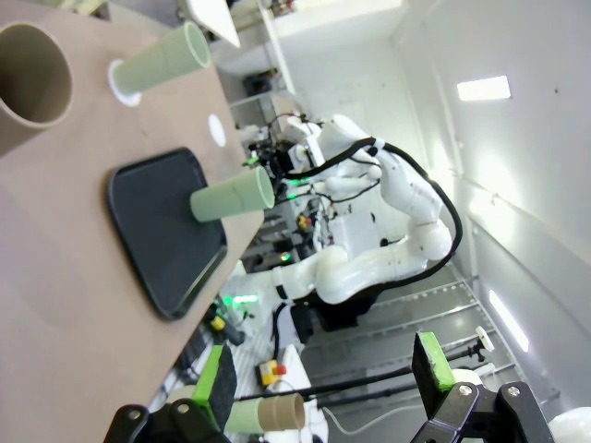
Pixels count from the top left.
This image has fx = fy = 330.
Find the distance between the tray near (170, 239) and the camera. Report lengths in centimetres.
It's 57.9 centimetres away.
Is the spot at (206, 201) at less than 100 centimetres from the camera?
yes
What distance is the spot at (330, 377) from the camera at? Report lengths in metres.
Depth: 3.691 metres.
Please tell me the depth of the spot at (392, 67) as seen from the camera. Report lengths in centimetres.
I'd say 466.8 centimetres.
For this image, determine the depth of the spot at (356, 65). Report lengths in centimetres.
Roughly 473.1 centimetres.
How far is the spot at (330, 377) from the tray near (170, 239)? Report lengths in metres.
Roughly 3.622 metres.
